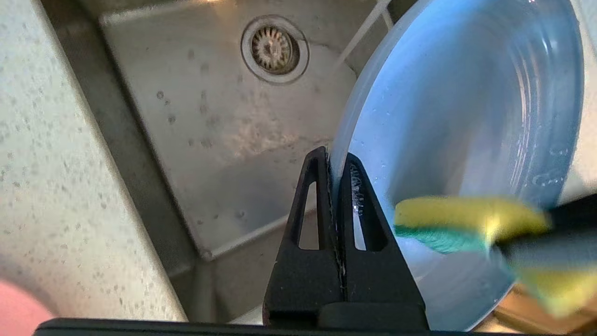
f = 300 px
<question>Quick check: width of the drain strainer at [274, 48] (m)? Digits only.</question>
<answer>0.118</answer>
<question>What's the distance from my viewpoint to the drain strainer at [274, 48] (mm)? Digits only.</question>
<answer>511</answer>
